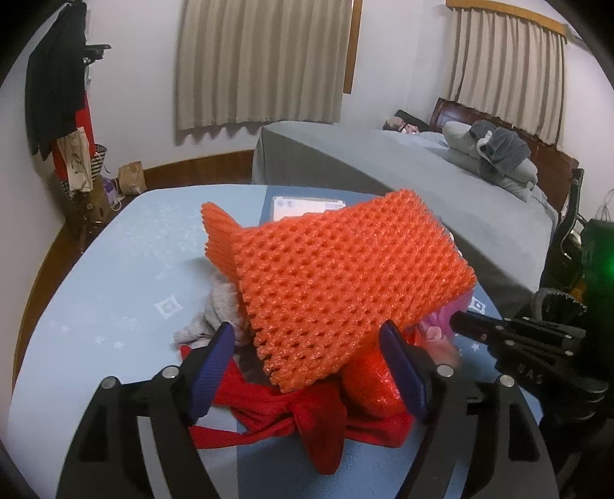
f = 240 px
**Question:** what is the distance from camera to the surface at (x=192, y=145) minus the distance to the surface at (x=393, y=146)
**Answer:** 38 centimeters

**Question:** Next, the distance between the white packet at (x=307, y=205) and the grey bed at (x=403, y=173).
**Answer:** 76 centimeters

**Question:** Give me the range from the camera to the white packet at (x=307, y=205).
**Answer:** 17 centimeters

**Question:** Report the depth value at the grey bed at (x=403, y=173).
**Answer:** 77 centimeters

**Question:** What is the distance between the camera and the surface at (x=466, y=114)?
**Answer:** 173 centimeters

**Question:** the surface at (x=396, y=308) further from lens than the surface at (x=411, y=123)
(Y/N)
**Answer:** N

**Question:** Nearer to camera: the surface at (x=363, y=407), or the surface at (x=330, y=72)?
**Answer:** the surface at (x=363, y=407)

